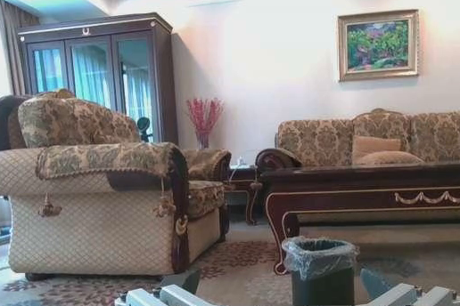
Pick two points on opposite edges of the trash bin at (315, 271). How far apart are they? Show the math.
Physical span ≈ 21.2 cm
Opposite edges: (291, 271), (354, 271)
Span in the image = 354 - 291 = 63 px
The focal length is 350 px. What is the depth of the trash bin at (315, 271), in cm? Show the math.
Distance from the camera = focal length × physical span / span in the image = 350 × 21.2 / 63 = 117.8 cm
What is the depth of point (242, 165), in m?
3.096
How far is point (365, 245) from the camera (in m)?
2.242
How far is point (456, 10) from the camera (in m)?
3.458
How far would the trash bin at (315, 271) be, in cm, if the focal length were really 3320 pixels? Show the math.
Distance from the camera = focal length × physical span / span in the image = 3320 × 21.2 / 63 = 1117.2 cm
